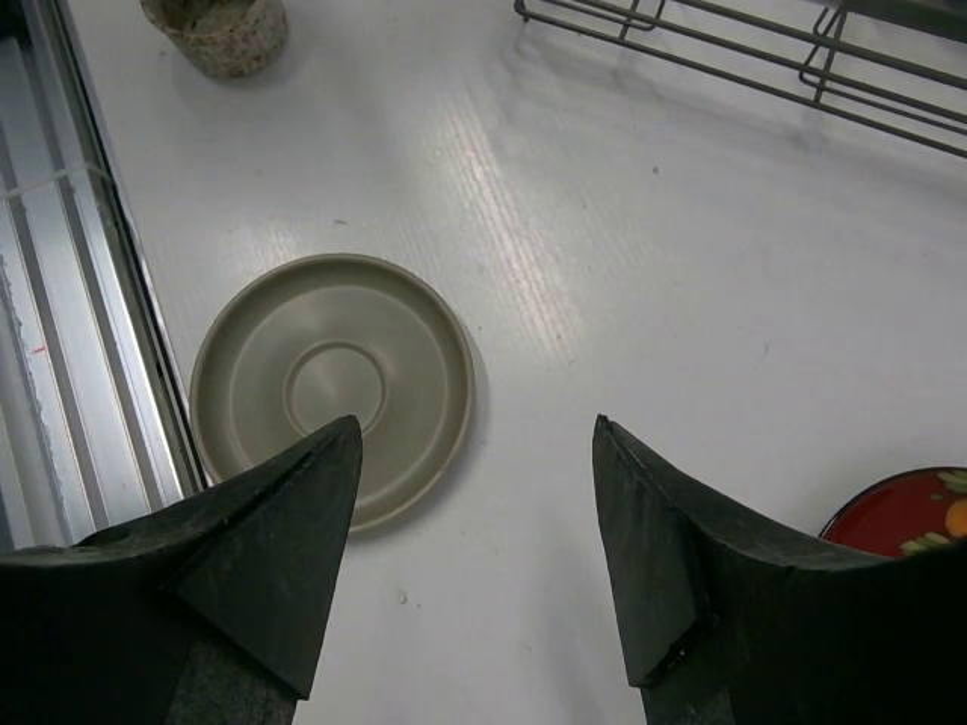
Input: To bring the speckled beige cup near (244,46) to the middle of the view, should the viewport pan right or left?
Options: left | right
Output: left
Input: Between saying the glossy red floral plate near (908,514) is on the photo's right and saying it is on the photo's left, which is the mistake, the second or the first?
Options: the second | the first
Output: the second
